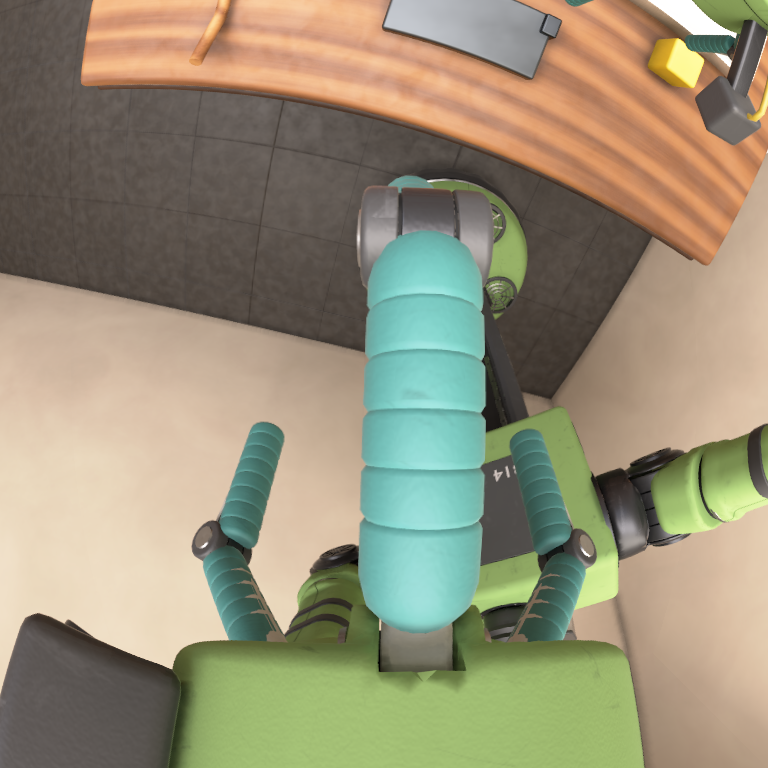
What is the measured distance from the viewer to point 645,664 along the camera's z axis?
823 millimetres

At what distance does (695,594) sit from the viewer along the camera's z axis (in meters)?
0.768

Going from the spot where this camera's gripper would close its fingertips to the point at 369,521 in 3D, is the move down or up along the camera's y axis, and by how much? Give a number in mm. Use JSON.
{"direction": "down", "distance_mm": 17}

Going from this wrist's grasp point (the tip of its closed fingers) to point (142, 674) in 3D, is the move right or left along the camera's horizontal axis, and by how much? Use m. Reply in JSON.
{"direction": "left", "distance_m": 0.034}

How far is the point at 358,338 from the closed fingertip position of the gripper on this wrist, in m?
1.532

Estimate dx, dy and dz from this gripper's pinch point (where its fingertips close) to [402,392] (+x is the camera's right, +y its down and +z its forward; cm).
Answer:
(-0.4, 0.3, -9.2)

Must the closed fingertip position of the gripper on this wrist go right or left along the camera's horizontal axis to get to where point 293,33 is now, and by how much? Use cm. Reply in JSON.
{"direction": "left", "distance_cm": 10.9}

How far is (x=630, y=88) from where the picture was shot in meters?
0.333

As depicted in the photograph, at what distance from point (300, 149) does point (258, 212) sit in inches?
10.99

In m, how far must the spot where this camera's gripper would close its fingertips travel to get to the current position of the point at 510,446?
0.052

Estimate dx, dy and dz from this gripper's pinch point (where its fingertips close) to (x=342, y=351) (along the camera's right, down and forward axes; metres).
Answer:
(-0.179, -0.133, 1.522)

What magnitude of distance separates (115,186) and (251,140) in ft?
2.003

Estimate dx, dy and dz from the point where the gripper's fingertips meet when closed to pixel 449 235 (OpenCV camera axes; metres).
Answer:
(0.002, -0.015, -0.087)

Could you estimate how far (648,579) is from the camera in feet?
3.160

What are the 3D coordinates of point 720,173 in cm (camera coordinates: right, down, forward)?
(49.5, -31.0, 37.8)

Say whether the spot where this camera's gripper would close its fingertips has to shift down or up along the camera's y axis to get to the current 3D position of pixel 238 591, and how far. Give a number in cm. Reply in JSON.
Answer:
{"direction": "down", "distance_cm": 5.7}

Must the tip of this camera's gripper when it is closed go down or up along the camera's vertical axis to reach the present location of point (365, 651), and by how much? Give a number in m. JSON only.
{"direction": "down", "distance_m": 0.030}

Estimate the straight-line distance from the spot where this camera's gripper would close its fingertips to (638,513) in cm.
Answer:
36.3

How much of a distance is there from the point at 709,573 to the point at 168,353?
1922 mm

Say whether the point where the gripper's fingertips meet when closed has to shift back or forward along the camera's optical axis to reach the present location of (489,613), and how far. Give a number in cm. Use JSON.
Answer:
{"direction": "forward", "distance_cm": 25.7}
